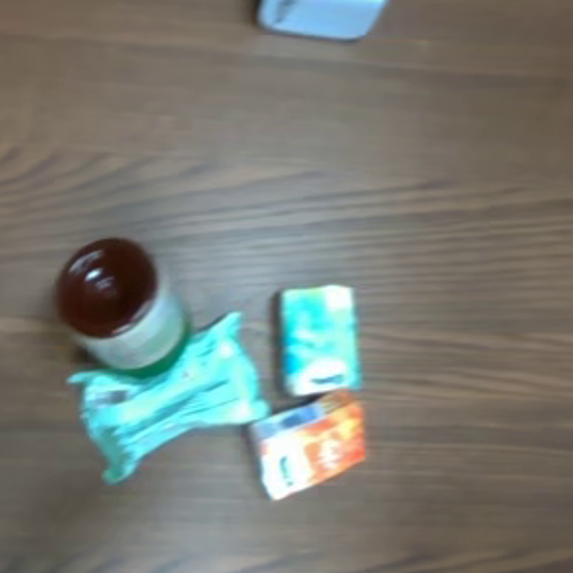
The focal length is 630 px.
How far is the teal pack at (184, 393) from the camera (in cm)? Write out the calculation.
Physical size ~ 12.1 cm
Edges: (87, 432), (253, 366)
Size in the image = sqrt((253 - 87)**2 + (432 - 366)**2) = 179 px
Depth = focal length * physical size / size in the image = 630 * 12.1 / 179 = 42.6 cm
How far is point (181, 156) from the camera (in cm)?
47.6
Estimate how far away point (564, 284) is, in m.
0.511
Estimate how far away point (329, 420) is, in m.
0.420
